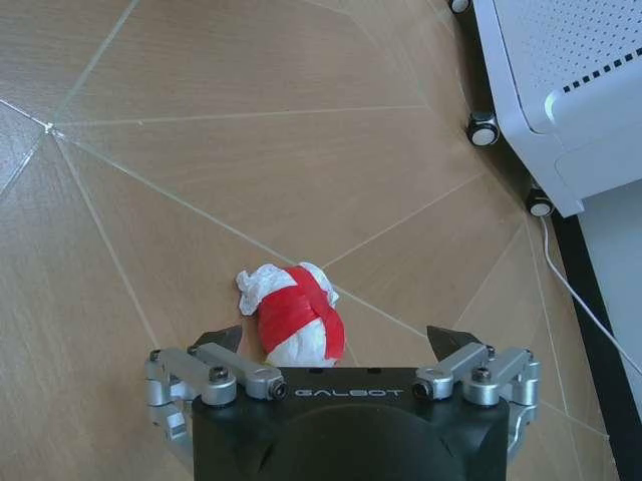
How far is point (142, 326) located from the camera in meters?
0.213

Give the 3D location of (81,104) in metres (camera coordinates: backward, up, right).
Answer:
(-0.228, 0.081, -0.137)

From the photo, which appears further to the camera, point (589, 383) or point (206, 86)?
point (589, 383)

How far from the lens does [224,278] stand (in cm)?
26.0

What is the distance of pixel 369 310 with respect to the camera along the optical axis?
0.358 m

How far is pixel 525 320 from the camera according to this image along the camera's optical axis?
64.6 centimetres

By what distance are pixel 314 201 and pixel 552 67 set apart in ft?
1.902

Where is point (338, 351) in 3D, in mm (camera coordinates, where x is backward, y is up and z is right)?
(-237, -65, 13)

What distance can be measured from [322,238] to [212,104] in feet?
0.460

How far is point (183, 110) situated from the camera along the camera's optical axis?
280mm

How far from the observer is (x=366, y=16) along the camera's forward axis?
0.577m

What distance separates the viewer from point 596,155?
71.2 cm

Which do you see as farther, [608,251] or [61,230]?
[608,251]

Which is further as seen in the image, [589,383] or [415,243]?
[589,383]

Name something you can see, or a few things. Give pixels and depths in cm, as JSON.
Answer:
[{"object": "floor", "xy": [202, 150], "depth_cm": 28.1}]

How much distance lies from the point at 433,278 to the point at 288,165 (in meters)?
0.231

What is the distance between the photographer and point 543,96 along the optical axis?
0.656 meters

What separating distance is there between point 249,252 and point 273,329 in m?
0.068
